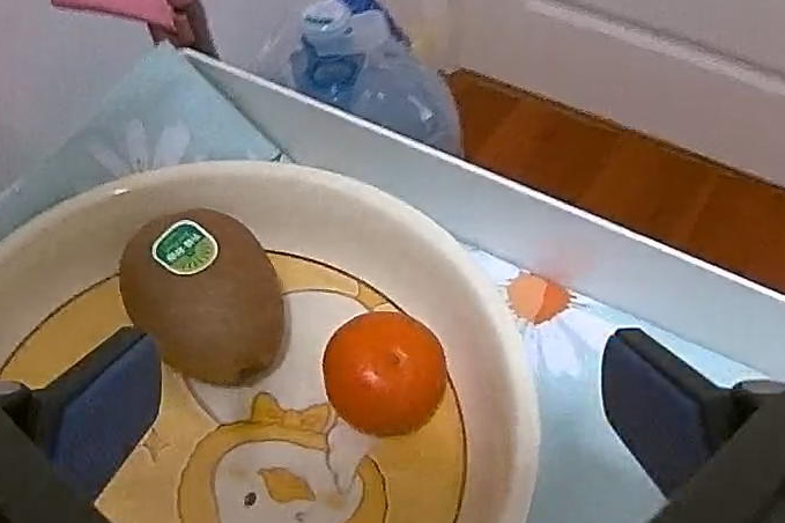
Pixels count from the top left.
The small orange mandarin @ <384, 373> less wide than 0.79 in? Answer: No.
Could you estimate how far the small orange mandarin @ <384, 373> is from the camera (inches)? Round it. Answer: 10 in.
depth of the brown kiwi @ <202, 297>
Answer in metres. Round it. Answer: Depth: 0.26 m.
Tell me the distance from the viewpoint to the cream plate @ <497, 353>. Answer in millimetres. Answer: Somewhere near 244 mm.
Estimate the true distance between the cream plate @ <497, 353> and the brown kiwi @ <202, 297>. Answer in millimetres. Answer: Roughly 91 mm.
